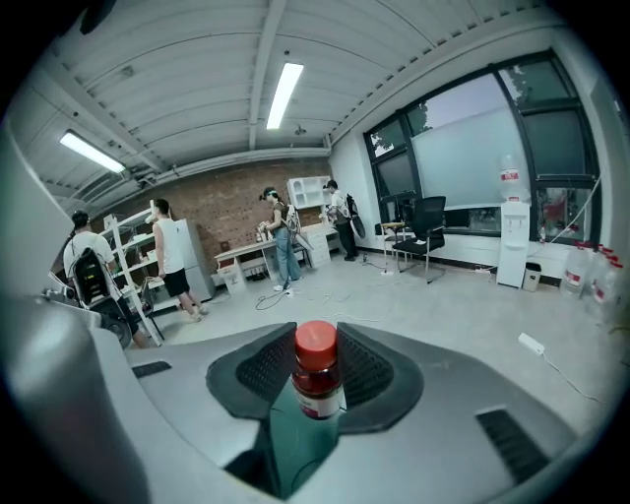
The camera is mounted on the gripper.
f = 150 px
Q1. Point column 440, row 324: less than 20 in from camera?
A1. no

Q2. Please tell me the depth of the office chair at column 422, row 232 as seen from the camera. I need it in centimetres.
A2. about 176.2 cm

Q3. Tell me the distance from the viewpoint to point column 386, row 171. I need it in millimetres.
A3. about 2725 mm

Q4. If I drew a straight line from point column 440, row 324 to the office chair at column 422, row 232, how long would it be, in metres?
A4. about 1.249 m

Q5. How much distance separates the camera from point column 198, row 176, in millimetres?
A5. about 2546 mm

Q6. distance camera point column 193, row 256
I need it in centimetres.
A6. about 219.3 cm

